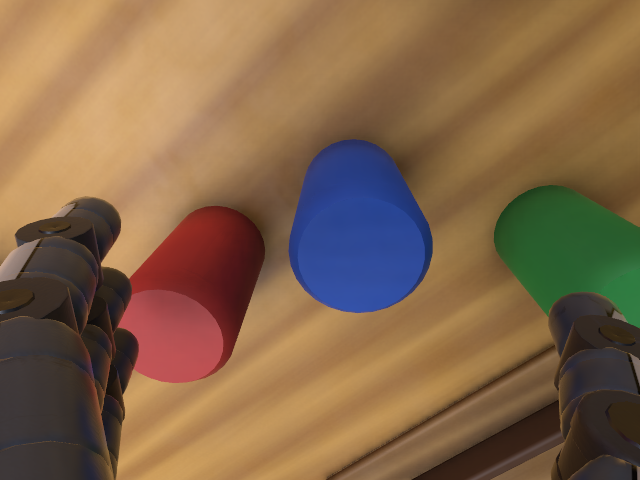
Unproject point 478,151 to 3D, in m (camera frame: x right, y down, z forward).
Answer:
(0.087, -0.049, 0.231)

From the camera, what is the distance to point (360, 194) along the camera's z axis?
15.0 cm

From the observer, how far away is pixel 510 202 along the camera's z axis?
242mm

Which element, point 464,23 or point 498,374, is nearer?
point 464,23

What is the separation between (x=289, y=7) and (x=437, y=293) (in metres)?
0.183

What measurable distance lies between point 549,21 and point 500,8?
0.082 ft

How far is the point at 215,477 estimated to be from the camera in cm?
34.4

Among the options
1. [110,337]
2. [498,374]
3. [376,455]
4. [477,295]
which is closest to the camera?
[110,337]

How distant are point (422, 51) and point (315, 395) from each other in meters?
0.234

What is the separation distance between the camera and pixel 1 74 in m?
0.223

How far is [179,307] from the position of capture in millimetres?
171

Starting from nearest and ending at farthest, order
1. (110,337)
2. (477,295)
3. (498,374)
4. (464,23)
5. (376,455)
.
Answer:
(110,337) < (464,23) < (477,295) < (498,374) < (376,455)

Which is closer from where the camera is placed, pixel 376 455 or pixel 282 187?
pixel 282 187

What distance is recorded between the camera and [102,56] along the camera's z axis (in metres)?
0.218

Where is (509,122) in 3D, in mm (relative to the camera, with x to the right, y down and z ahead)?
(101, -63, 224)

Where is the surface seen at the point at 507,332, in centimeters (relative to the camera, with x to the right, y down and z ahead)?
(12.4, 6.1, 27.8)

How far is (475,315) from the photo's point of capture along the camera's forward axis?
273 mm

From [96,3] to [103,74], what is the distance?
33 millimetres

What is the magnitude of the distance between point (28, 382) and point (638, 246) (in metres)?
0.195

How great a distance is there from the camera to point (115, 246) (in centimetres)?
26.2

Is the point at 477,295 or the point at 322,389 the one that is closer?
the point at 477,295

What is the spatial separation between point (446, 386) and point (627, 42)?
0.229 m

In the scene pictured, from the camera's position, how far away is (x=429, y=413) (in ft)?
1.013
